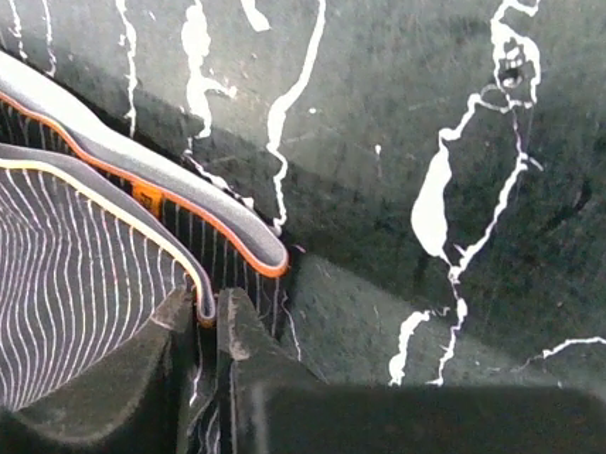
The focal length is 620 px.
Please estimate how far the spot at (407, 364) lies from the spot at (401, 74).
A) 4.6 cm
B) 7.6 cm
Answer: B
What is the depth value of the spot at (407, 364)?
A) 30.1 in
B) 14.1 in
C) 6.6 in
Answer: C
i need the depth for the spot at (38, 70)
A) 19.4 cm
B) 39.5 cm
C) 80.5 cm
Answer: A
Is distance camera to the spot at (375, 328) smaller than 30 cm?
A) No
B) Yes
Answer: B
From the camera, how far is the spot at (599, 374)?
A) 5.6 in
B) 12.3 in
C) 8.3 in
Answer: A
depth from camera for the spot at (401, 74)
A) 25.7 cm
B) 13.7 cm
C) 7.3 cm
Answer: B
